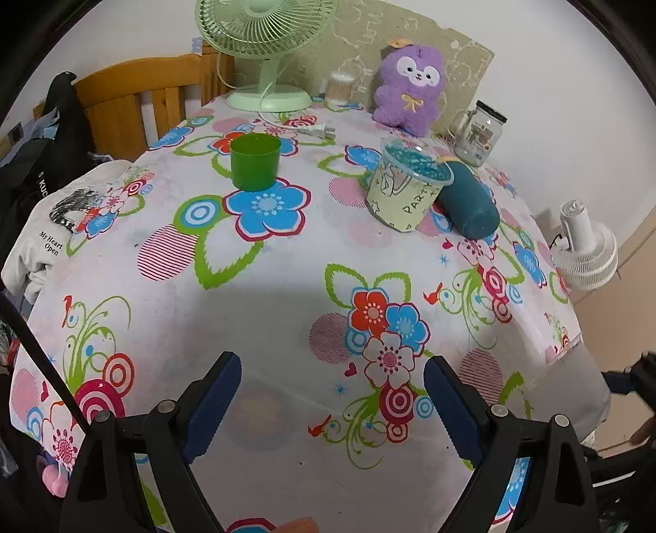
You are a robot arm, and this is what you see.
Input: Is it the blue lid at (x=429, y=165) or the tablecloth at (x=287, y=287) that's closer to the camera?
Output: The tablecloth
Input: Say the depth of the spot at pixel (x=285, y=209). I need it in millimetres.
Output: About 234 mm
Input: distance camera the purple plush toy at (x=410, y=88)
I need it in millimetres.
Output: About 359 mm
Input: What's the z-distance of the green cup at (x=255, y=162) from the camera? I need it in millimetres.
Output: About 210 mm
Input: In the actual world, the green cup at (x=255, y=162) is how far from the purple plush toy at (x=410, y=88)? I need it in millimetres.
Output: About 380 mm
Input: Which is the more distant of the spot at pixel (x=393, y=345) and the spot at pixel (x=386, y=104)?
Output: The spot at pixel (x=386, y=104)
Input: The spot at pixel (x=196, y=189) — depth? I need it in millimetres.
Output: About 228 mm
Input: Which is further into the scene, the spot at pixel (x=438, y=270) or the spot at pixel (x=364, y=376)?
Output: The spot at pixel (x=438, y=270)
